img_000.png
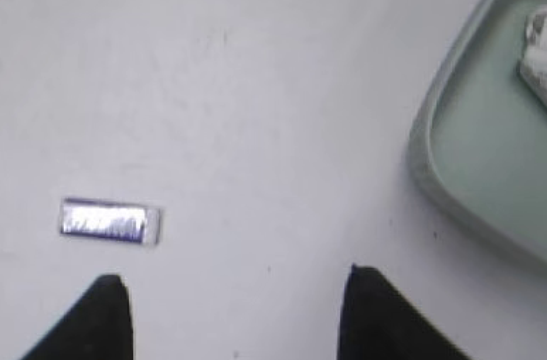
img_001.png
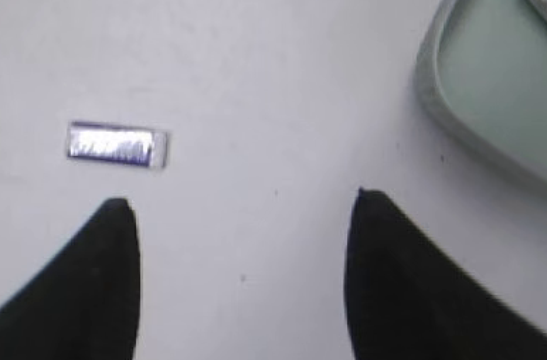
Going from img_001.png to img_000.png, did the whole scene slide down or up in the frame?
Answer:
down
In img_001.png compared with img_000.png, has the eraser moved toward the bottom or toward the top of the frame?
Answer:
toward the top
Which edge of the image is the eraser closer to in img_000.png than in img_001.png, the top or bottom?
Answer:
bottom
